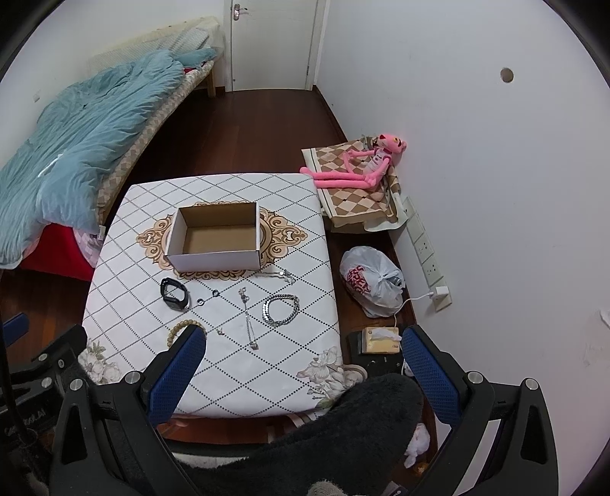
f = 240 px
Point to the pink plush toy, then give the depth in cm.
(x=377, y=173), 82.7 cm
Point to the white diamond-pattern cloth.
(x=297, y=229)
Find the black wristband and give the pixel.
(x=174, y=293)
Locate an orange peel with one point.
not in view
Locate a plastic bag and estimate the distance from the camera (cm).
(x=372, y=282), 77.1 cm
